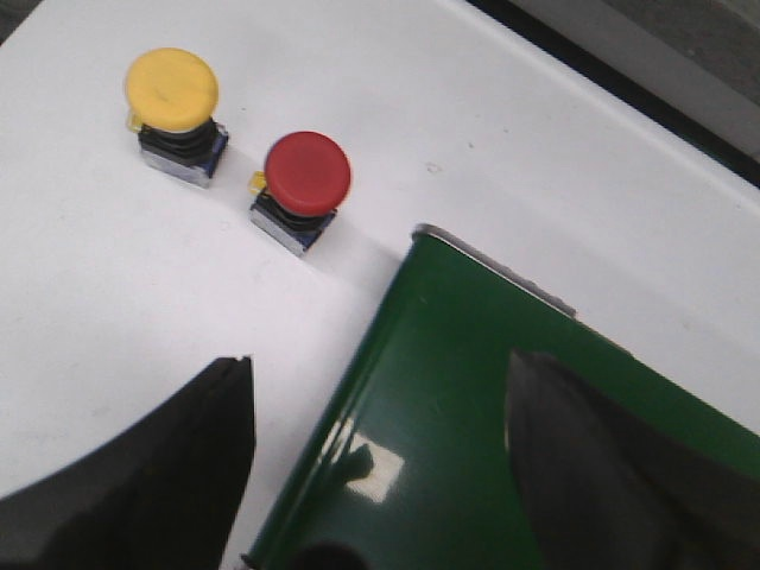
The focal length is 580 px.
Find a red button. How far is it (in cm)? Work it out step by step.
Pixel: (306, 171)
Opposite edges: (265, 174), (349, 174)
Span in the image = 349 - 265 = 84 px
Actual span ~ 3.7 cm
Depth = focal length * actual span / span in the image = 580 * 3.7 / 84 = 25.5 cm
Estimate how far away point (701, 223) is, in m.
0.382
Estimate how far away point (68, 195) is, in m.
0.303
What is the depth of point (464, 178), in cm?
35.4
